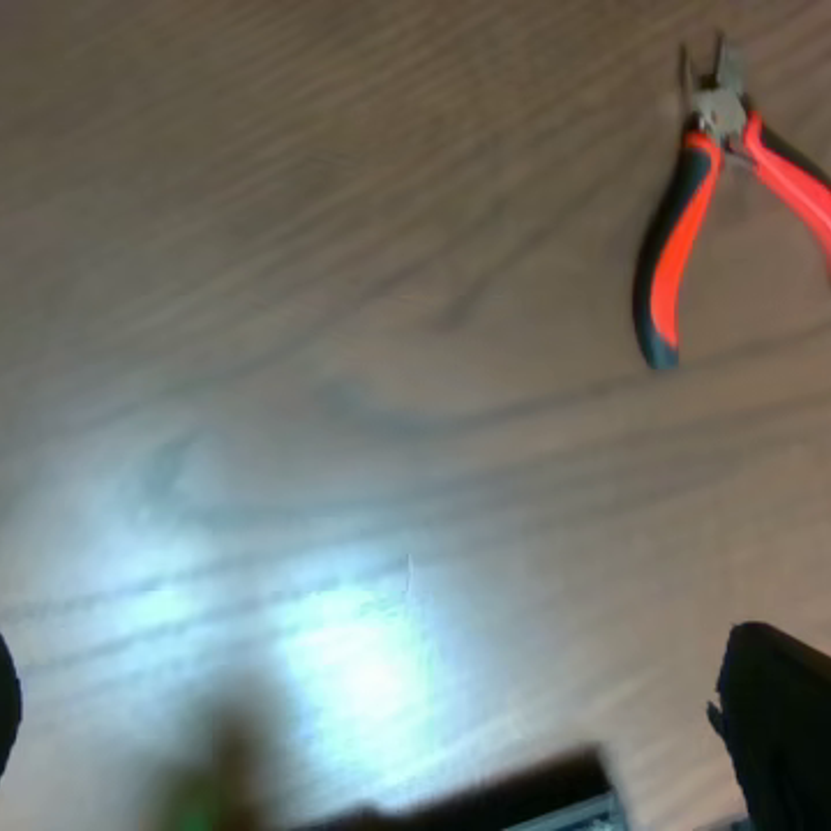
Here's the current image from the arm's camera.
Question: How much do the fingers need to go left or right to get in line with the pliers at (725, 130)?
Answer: right: 12.6 cm

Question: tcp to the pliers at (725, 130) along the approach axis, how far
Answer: 20.0 cm

